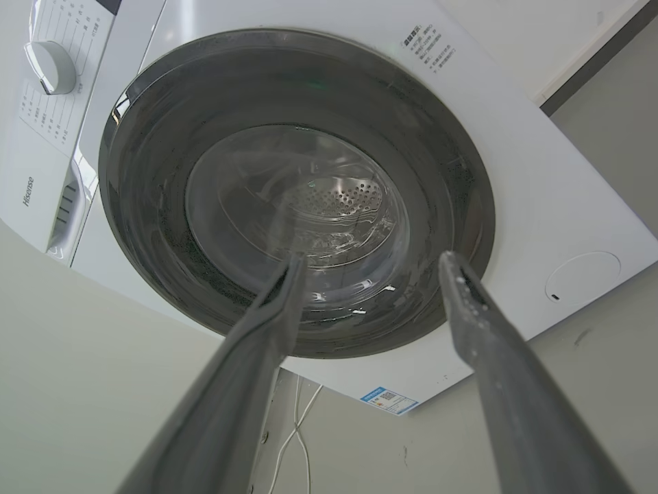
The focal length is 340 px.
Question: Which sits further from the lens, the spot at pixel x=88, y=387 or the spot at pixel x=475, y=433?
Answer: spot at pixel x=88, y=387

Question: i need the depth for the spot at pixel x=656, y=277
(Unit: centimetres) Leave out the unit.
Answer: 47.6

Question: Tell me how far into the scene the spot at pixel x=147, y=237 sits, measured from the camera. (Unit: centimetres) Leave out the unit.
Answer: 49.2

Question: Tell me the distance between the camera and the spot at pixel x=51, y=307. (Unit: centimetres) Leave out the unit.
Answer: 121.6

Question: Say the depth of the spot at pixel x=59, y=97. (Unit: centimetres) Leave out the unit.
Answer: 44.0

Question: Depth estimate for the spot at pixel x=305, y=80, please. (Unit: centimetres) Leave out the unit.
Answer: 33.1

